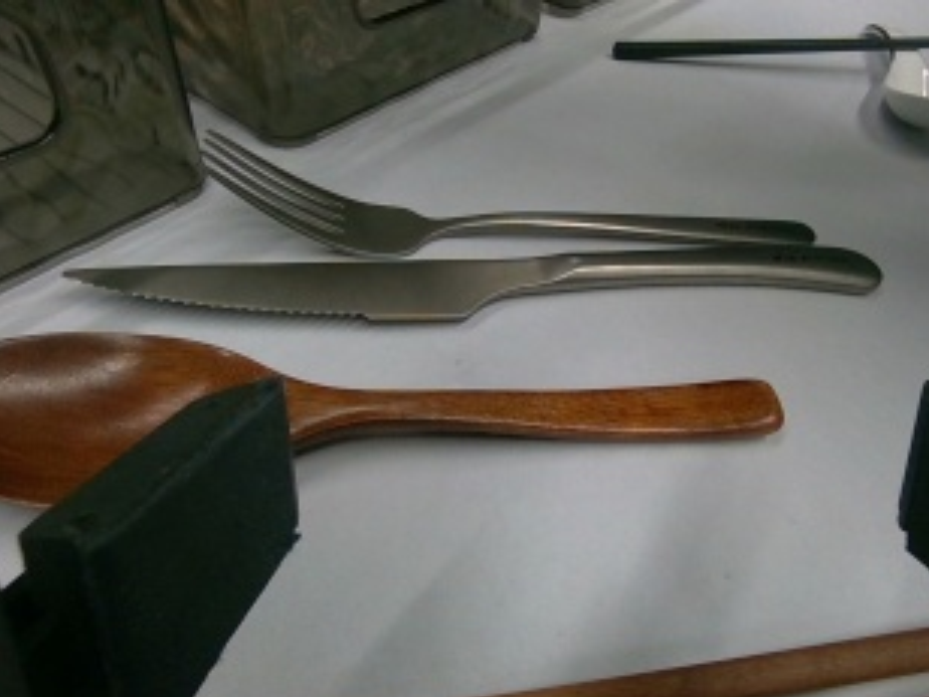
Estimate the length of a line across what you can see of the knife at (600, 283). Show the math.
True span ≈ 20.9 cm
Opposite edges: (159, 298), (879, 274)
Span in the image = sqrt((879 - 159)^2 + (298 - 274)^2) = 720 px
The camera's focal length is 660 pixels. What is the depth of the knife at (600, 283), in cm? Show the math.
Distance from the camera = focal length * true span / span in the image = 660 * 20.9 / 720 = 19.2 cm
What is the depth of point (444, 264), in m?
0.183
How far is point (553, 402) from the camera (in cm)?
15.3
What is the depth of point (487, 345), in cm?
17.0
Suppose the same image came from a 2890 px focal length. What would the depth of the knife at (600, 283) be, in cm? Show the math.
Distance from the camera = focal length * true span / span in the image = 2890 * 20.9 / 720 = 83.9 cm
